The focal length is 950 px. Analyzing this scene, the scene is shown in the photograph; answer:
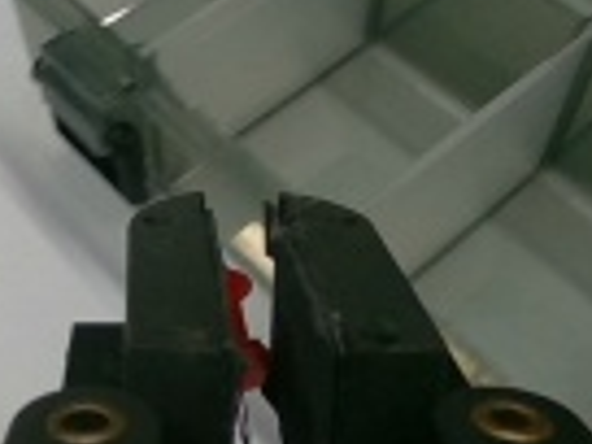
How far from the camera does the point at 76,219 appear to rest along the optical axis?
191 mm

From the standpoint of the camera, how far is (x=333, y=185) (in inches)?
7.82

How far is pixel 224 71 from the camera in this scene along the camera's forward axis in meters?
0.183

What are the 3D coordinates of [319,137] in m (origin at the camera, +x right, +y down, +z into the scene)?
(0.004, -0.018, 0.205)

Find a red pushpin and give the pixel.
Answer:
(241, 333)

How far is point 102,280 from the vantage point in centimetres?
18.4

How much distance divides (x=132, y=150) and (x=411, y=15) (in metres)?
0.069

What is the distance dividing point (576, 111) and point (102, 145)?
0.089m

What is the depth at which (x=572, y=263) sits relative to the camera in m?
0.190

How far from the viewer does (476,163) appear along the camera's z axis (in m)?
0.168

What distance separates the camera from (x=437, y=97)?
0.212 m

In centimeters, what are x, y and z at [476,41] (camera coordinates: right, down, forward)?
(3.5, -3.6, 19.6)

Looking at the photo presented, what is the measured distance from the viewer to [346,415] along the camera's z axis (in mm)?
71
